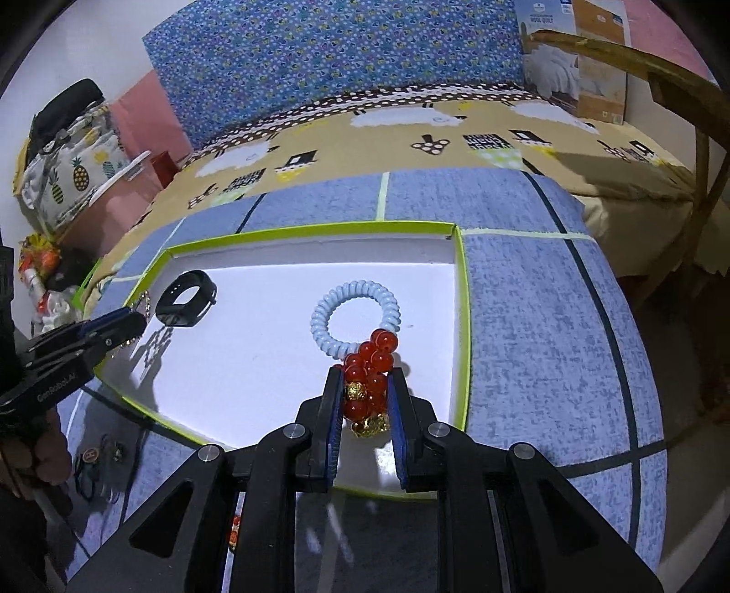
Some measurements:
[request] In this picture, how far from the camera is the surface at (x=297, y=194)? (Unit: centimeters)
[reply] 30 centimeters
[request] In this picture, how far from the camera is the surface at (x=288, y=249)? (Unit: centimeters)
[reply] 21 centimeters
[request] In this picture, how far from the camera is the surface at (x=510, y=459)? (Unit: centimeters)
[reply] 6 centimeters
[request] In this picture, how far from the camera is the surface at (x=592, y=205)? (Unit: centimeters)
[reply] 31 centimeters
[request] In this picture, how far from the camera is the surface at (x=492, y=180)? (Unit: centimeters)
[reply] 24 centimeters
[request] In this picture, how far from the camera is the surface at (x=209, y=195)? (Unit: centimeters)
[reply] 57 centimeters
